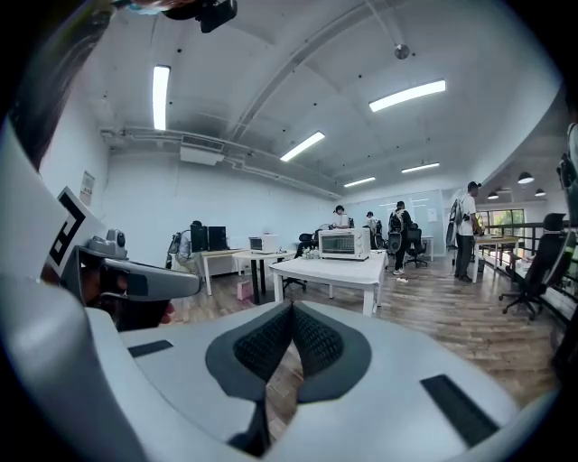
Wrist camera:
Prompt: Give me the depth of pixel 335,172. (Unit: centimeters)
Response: about 622.6 centimeters

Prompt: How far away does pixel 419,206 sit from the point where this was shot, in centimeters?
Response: about 432.2 centimeters

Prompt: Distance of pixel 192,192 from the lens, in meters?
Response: about 3.152 meters

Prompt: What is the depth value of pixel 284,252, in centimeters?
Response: about 222.6 centimeters

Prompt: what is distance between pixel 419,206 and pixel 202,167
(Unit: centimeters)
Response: about 778.3 centimeters

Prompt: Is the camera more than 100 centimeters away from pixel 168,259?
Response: yes

